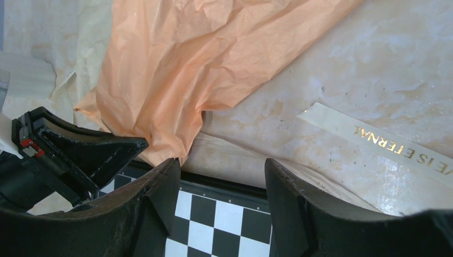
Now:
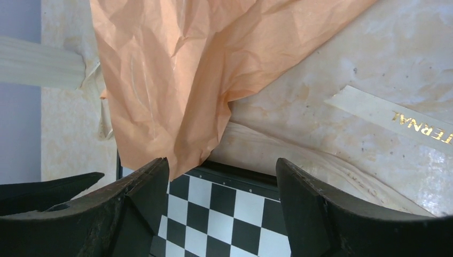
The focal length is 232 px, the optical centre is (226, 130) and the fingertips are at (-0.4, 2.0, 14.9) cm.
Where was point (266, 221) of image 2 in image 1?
[245, 230]
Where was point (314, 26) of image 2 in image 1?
[281, 46]
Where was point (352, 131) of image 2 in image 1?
[321, 144]
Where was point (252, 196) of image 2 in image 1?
[231, 206]
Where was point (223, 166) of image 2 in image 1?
[203, 177]
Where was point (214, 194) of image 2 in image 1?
[194, 205]
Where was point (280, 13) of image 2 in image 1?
[251, 34]
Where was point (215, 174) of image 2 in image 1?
[194, 185]
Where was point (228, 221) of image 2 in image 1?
[208, 232]
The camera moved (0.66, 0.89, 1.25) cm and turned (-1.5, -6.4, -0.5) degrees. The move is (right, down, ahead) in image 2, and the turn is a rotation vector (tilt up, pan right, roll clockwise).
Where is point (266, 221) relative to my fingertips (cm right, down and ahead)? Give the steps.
In image 1: (245, 230)
Lens distortion: small
With the camera's turn undone = (245, 230) rotated by (1.5, 6.4, 0.5) degrees = (270, 225)
Disparity in x = 270 - 266 = 4 px, too small to triangulate
Estimated depth: about 25.8 cm
Right of the camera: about 4.4 cm
Down from the camera: about 10.3 cm
Offset = (right, down, depth) - fingertips = (4.4, 10.3, 25.8) - (-0.4, 2.0, 14.9) = (4.8, 8.3, 10.9) cm
If I closed now, would that point be between the fingertips? no
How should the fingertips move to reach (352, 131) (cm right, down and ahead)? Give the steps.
In image 1: (321, 144)
Lens distortion: small
With the camera's turn undone = (321, 144) rotated by (1.5, 6.4, 0.5) degrees = (353, 139)
Disparity in y = 139 - 131 = 8 px, too small to triangulate
Estimated depth: about 24.4 cm
Right of the camera: about 13.4 cm
Down from the camera: about 0.2 cm
Offset = (right, down, depth) - fingertips = (13.4, 0.2, 24.4) - (-0.4, 2.0, 14.9) = (13.8, -1.8, 9.5) cm
If I closed now, would that point be between the fingertips? no
